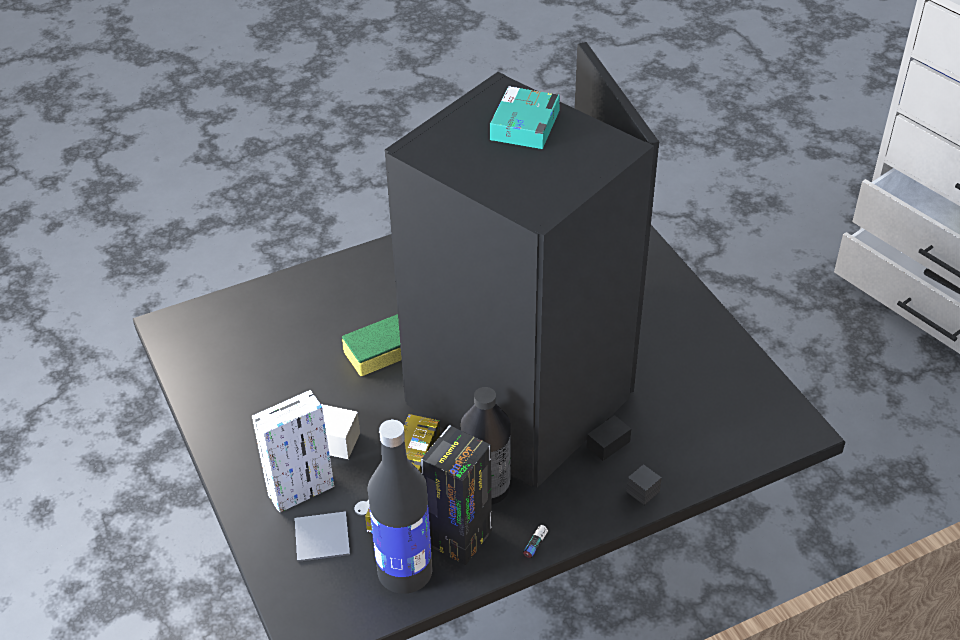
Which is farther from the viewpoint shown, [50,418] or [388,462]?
[50,418]

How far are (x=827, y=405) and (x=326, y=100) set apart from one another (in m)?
1.67

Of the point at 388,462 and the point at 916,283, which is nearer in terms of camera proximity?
the point at 388,462

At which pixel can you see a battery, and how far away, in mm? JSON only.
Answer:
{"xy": [535, 541], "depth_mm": 1848}

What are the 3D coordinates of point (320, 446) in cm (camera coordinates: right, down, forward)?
(-22.4, 17.8, 186.3)

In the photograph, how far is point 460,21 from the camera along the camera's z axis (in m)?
4.03

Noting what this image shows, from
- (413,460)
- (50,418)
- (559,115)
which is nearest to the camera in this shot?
(559,115)

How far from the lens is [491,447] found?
182.1cm

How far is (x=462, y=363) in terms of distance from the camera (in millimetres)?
1870

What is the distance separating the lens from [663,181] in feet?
11.40

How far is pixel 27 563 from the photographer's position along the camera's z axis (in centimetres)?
265.0

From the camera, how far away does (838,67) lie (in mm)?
3832

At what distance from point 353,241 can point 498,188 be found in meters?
1.71

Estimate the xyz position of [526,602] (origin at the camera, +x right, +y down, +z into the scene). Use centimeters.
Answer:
(9.0, 54.8, 256.9)

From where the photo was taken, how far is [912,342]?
3049mm

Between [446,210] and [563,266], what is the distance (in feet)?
0.54

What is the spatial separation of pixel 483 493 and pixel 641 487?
0.24 metres

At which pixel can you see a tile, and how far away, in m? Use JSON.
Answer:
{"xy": [321, 536], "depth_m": 1.871}

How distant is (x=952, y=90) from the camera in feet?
9.18
